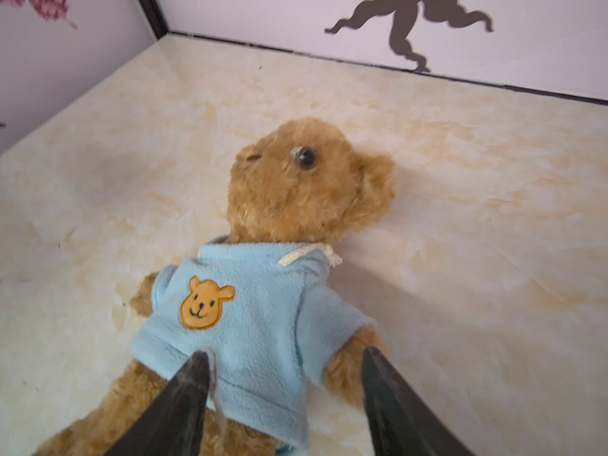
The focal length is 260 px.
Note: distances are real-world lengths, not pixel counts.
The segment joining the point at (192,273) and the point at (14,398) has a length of 23.0cm.
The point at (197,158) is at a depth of 35.9cm.
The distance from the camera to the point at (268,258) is 17.2cm.
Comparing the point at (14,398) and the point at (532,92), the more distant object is the point at (532,92).
